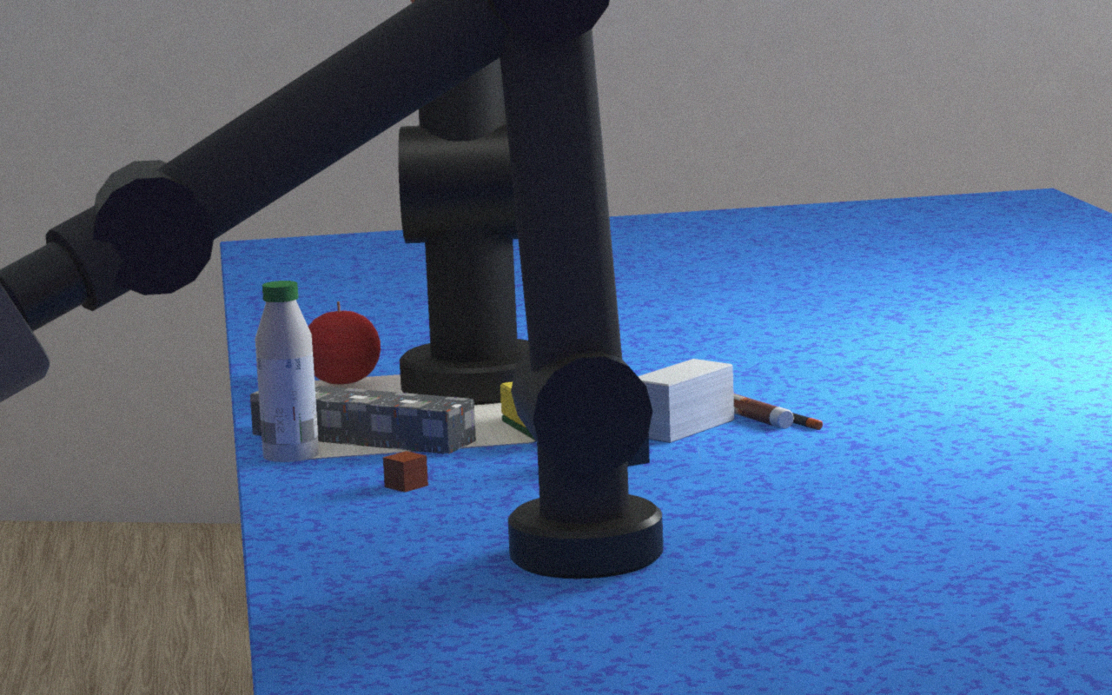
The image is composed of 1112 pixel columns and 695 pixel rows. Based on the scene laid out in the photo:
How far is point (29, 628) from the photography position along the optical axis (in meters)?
4.425

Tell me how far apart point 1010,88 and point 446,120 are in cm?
246.8

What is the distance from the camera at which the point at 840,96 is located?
4616mm

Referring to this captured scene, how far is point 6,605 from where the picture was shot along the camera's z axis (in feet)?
14.953

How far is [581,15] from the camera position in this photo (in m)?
1.703

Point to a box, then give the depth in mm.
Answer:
(388, 420), 2153 mm

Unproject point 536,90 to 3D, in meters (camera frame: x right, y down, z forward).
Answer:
(-0.014, -0.177, 1.726)

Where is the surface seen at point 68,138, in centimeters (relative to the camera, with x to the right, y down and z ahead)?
(-95.9, -41.1, 490.8)

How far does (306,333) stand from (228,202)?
351 millimetres

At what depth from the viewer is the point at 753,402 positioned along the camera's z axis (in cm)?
220.4

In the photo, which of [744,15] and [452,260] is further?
[744,15]

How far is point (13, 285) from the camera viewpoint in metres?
1.754

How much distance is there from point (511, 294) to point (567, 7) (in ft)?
2.165

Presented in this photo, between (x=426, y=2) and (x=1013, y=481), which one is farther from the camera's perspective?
(x=1013, y=481)

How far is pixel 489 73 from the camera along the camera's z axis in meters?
2.294

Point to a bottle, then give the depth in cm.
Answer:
(286, 377), 211.4 cm

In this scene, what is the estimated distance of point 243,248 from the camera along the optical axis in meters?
3.182

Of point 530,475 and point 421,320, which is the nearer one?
point 530,475

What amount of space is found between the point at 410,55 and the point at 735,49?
9.686 feet
